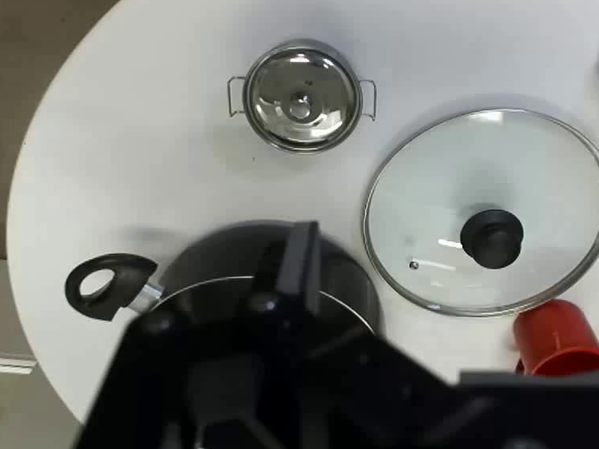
Judging by the image, how wide do you think the looped handle at (x=133, y=267) is? Give it in centimetres. Tell me briefly.
That'd be about 5.3 cm.
Where along the depth axis is the black knob, counting from the camera? Give it in centimetres. Tell me briefly.
The black knob sits about 55.2 cm away.
Does the black knob fit in 3 cm of space side to side? Return a boolean.
False
